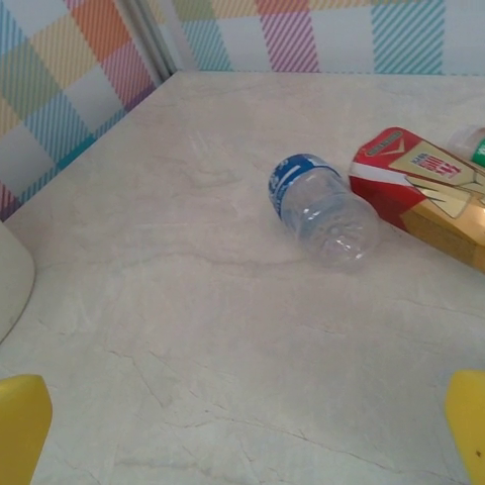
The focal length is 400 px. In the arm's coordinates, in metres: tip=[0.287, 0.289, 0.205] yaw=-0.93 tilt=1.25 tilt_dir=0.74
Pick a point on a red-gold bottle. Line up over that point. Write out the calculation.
Red-gold bottle: pixel (447, 203)
Going straight down, the gripper lands: below the image
Error right in the image ≈ 0.112 m
Error up in the image ≈ 0.177 m
Image right, in the arm's axes = (cos(yaw), sin(yaw)) = (cos(-0.93), sin(-0.93)) = (0.598, -0.802)
Image up, in the arm's axes = (-sin(yaw), cos(yaw)) = (0.802, 0.598)
Move = error right · image right + error up · image up = 0.112 · (0.598, -0.802) + 0.177 · (0.802, 0.598) = (0.209, 0.016) m
New position = tip + move = (0.287, 0.289) + (0.209, 0.016) = (0.496, 0.305) m
Length of the move = √(0.209² + 0.016²) = 0.210 m
Lined up to begin with (within 0.02 m)? 0.210 ≥ 0.02, so no
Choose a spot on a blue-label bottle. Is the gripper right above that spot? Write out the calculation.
Blue-label bottle: pixel (321, 208)
Going straight down, the gripper lands: below the image
Error right in the image ≈ 0.026 m
Error up in the image ≈ 0.180 m
Image right, in the arm's axes = (cos(yaw), sin(yaw)) = (cos(-0.93), sin(-0.93)) = (0.598, -0.802)
Image up, in the arm's axes = (-sin(yaw), cos(yaw)) = (0.802, 0.598)
Move = error right · image right + error up · image up = 0.026 · (0.598, -0.802) + 0.180 · (0.802, 0.598) = (0.160, 0.087) m
New position = tip + move = (0.287, 0.289) + (0.160, 0.087) = (0.447, 0.376) m
Length of the move = √(0.160² + 0.087²) = 0.182 m
Lined up (within 0.02 m)? 0.182 ≥ 0.02, so no
